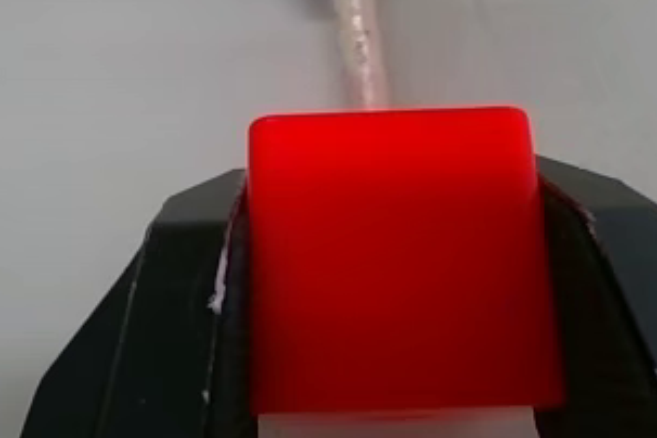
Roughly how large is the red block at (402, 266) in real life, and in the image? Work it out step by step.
Actual size ≈ 2.8 cm
Edges: (397, 111), (407, 410)
Size in pixels = √((407 − 397)² + (410 − 111)²) = 299 px
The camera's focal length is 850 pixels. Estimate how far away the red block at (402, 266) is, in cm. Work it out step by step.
Distance from the camera = focal length × actual size ÷ size in pixels = 850 × 2.8 ÷ 299 = 8.0 cm
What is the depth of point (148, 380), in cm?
6.2
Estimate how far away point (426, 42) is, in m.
0.109
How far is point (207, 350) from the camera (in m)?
0.064
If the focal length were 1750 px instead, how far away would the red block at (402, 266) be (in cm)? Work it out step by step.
Distance from the camera = focal length × actual size ÷ size in pixels = 1750 × 2.8 ÷ 299 = 16.4 cm
